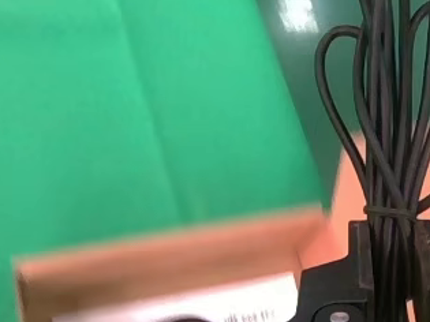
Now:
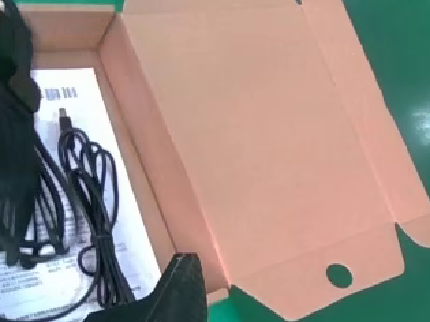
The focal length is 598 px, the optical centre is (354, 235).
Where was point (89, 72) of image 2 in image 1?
[288, 280]
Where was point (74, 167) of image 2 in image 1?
out of view
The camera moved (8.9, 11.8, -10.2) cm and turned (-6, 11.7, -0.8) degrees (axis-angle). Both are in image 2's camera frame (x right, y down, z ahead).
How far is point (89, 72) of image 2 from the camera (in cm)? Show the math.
In image 1: (288, 280)
Lens distortion: small
Corrected for the turn = (288, 280) rotated by (6, -11.7, 0.8) degrees = (160, 216)
Parallax in y = 216 − 72 = 144 px
Pixels from centre = 216 − 235 = -19 px
Depth = (focal length × move down − pixels from centre × move ahead) ÷ parallax = (598 × 11.8 − (-19) × (-10.2)) ÷ 144 = (7056.4 − 193.8) ÷ 144 = 6862.6 ÷ 144 = 47.7 cm
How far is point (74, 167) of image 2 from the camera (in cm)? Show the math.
In image 1: out of view, so can't triangulate
Depth ≈ 44.1 cm
